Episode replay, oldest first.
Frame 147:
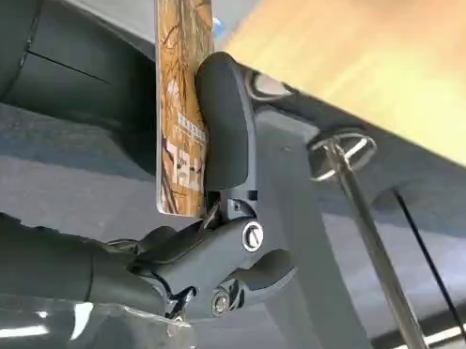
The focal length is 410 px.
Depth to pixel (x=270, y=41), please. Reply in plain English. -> As far as I can tell, pixel (x=270, y=41) is 10.3 inches from the camera.
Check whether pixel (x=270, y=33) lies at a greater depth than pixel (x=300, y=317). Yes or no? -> No.
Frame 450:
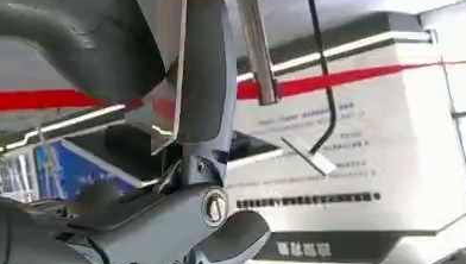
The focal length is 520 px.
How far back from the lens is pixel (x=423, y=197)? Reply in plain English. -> Pixel (x=423, y=197) has a depth from the camera of 206.4 inches.
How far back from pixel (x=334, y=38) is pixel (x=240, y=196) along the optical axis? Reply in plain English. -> Along the optical axis, pixel (x=240, y=196) lies beyond pixel (x=334, y=38) by 41.3 inches.
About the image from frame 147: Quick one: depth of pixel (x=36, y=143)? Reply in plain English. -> The distance from the camera to pixel (x=36, y=143) is 48.9 inches.
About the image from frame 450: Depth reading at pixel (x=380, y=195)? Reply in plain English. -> Pixel (x=380, y=195) appears at a camera distance of 216.5 inches.
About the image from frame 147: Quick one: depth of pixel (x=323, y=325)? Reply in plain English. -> The distance from the camera to pixel (x=323, y=325) comes out to 43.4 inches.
